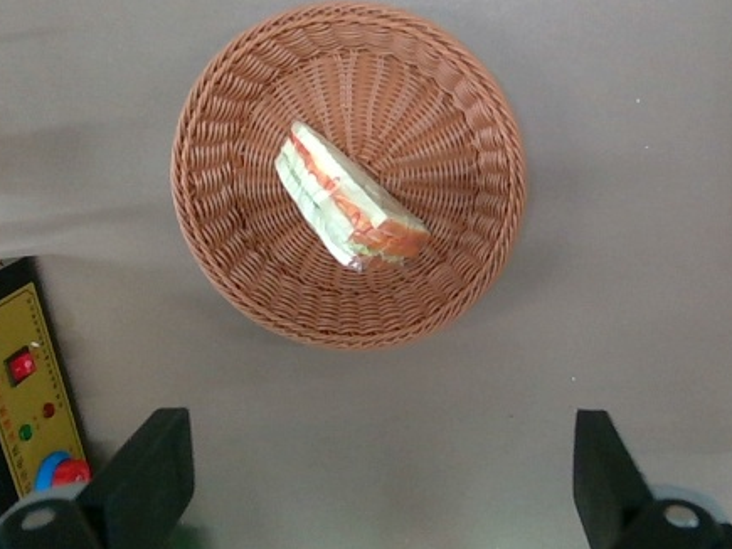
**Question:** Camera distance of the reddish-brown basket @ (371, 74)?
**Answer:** 22.1 inches

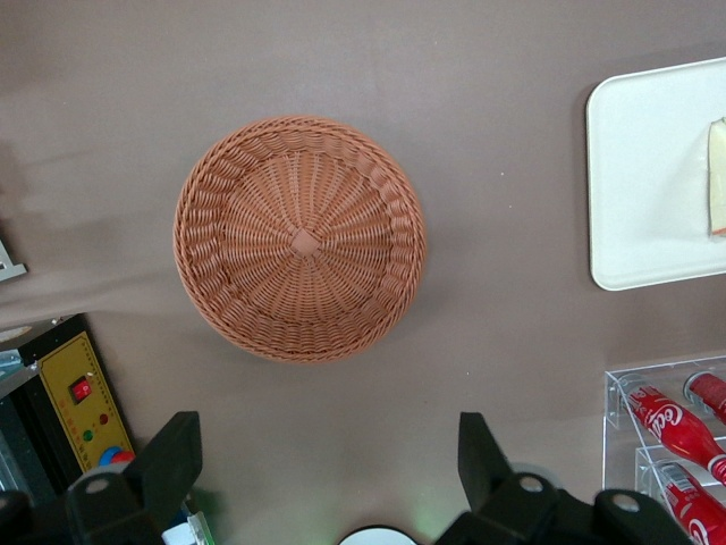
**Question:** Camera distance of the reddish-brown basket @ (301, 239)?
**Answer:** 21.7 inches

